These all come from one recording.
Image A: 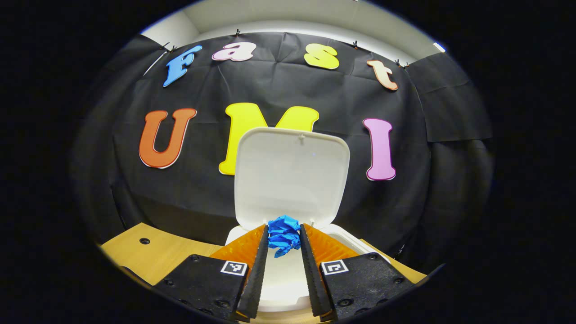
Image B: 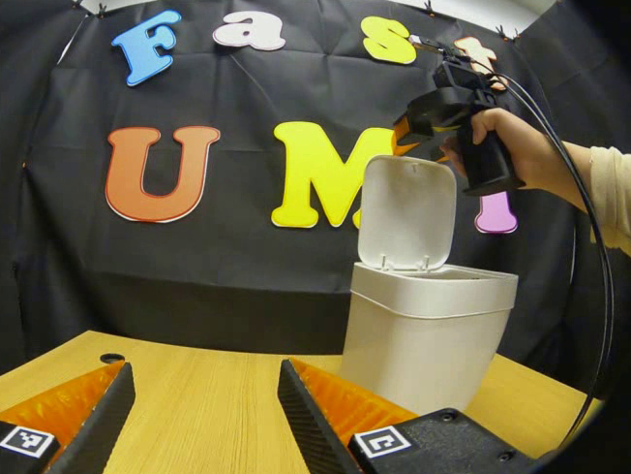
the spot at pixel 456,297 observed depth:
309 millimeters.
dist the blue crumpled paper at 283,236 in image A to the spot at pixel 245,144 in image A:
157 millimeters.
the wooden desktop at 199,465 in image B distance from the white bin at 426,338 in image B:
310 millimeters.
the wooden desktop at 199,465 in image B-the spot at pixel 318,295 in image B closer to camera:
The wooden desktop at 199,465 in image B.
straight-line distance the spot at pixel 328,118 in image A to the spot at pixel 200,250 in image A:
753 millimeters.
